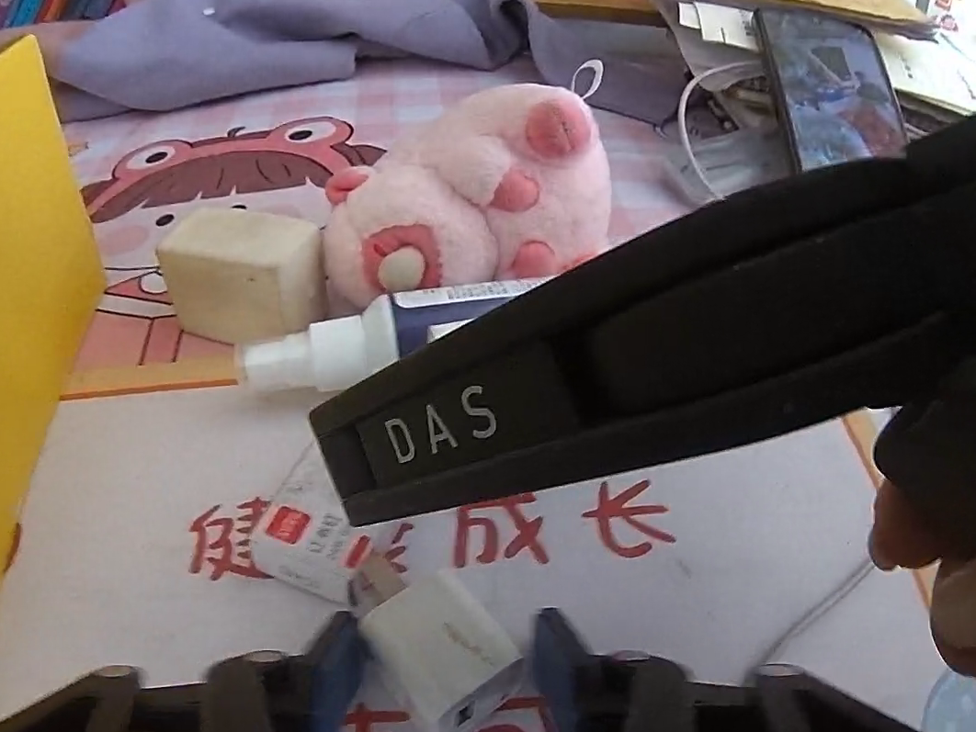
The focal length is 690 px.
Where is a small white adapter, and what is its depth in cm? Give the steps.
Pixel: (448, 658)
Edge pixels: (383, 672), (476, 601)
Size in the image = √((476 − 383)² + (672 − 601)²) = 117 px
Physical size ≈ 2.4 cm
Distance from the camera = focal length × physical size ÷ size in the image = 690 × 2.4 ÷ 117 = 14.2 cm
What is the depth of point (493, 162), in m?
0.202
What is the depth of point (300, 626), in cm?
17.0
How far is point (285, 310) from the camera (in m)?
0.216
